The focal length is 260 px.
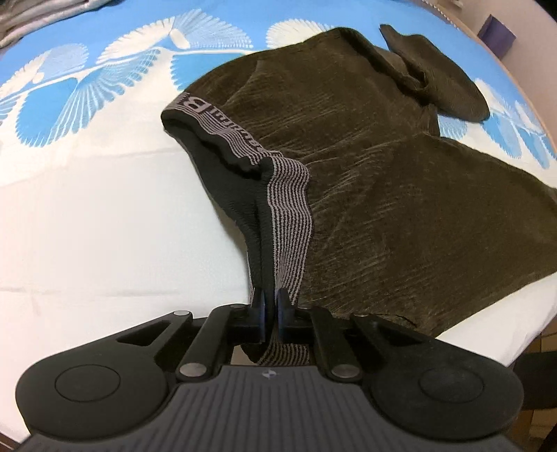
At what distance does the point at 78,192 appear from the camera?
196 millimetres

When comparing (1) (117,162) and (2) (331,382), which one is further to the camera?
(1) (117,162)

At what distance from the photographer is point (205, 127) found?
205mm

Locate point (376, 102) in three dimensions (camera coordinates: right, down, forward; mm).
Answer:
(137, -168, 290)

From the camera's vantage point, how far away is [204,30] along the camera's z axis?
0.305 metres

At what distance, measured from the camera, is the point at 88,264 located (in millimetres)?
179

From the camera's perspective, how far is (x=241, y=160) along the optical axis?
18.2cm

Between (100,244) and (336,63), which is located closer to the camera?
(100,244)

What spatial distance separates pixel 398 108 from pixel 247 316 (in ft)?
1.124

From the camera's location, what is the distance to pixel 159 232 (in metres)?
0.198

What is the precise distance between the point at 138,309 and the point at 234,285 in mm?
79

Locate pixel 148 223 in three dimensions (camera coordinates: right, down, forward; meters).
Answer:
(-0.103, -0.006, 0.199)

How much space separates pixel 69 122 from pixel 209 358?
321mm

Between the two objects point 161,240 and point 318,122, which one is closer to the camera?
point 161,240

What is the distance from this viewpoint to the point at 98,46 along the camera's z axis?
0.276 m

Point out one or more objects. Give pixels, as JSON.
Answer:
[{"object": "purple box", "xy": [496, 27]}, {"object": "grey blanket", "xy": [35, 17]}]

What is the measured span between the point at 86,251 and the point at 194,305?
0.108 metres

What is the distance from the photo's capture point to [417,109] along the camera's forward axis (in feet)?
1.029
